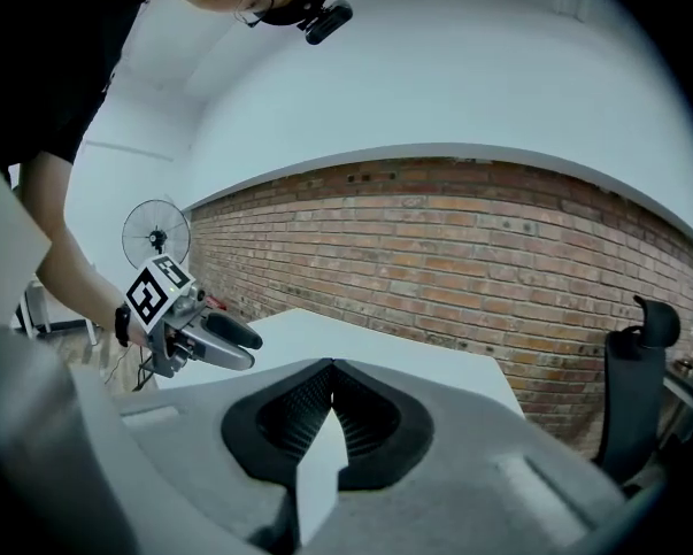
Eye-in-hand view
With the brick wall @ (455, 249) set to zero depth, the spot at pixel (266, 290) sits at 50.6 cm.
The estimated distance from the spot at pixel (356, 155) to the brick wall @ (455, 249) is 54.8 cm.
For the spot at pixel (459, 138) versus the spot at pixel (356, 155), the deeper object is the spot at pixel (356, 155).
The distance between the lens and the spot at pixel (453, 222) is 58.3 cm.
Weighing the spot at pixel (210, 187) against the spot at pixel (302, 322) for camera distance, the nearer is the spot at pixel (302, 322).
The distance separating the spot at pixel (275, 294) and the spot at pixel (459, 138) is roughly 118.1 cm.
